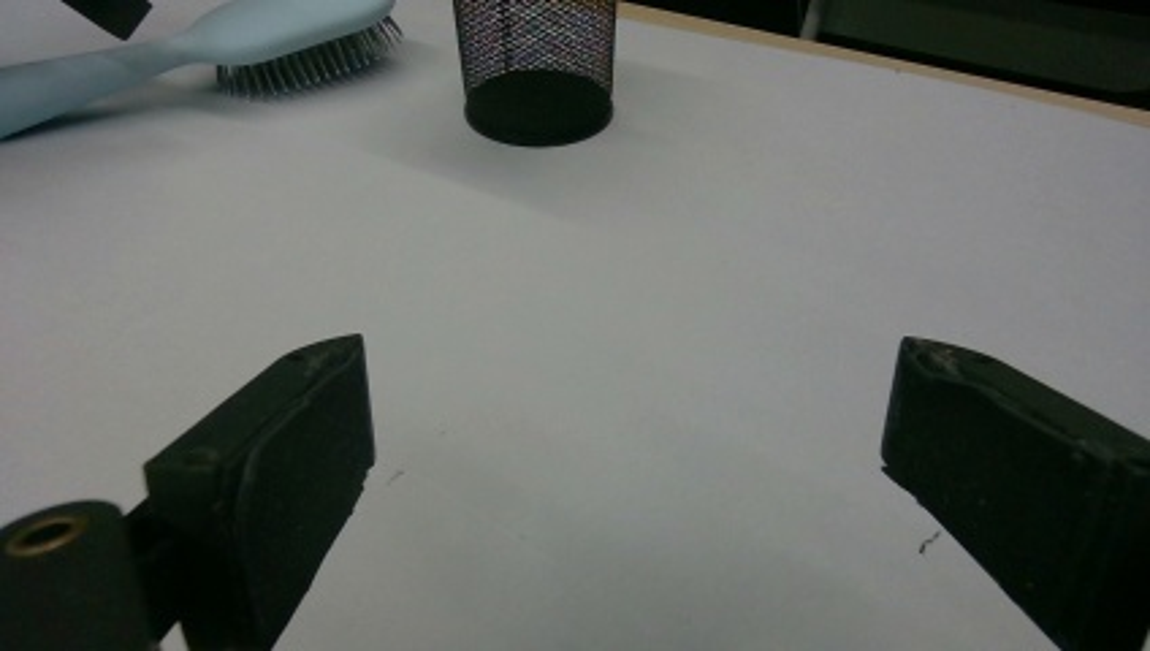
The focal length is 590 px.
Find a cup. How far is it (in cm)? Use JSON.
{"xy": [538, 44], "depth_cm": 26.9}
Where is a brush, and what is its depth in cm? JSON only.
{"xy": [286, 47], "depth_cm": 32.2}
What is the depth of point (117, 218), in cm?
25.5
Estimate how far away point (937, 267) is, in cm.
24.1
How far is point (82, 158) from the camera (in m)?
0.290
